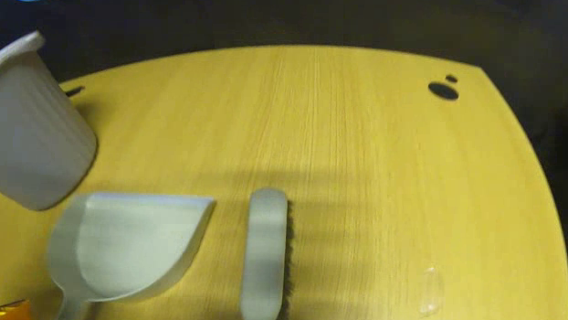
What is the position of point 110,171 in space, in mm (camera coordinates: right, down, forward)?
(-238, 7, 353)

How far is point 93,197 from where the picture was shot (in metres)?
0.303

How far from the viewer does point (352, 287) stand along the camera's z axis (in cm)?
24.0

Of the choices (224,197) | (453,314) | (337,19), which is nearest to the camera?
(453,314)

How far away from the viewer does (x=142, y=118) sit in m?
0.422

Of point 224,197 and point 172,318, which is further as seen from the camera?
point 224,197

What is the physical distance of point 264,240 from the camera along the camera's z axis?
23.2 cm

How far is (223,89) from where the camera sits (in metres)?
0.444

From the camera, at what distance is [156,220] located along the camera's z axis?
0.289 meters

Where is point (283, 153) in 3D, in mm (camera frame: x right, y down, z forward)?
(0, -9, 347)

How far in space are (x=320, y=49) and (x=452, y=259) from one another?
43.7 centimetres

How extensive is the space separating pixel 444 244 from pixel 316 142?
0.647ft

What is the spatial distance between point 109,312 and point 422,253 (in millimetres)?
339

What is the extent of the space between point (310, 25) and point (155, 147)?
0.355 meters

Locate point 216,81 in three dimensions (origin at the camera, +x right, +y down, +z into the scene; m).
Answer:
(-0.105, -0.151, 0.460)

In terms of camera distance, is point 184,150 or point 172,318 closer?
point 172,318

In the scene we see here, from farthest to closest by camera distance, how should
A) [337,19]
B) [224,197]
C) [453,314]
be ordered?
[337,19]
[224,197]
[453,314]

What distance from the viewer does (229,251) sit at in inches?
10.73

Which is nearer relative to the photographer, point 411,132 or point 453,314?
point 453,314

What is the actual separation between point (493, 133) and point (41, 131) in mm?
610

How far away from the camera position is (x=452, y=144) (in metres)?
0.342

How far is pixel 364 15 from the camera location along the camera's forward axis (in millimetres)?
446

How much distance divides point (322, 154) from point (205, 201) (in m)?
0.148
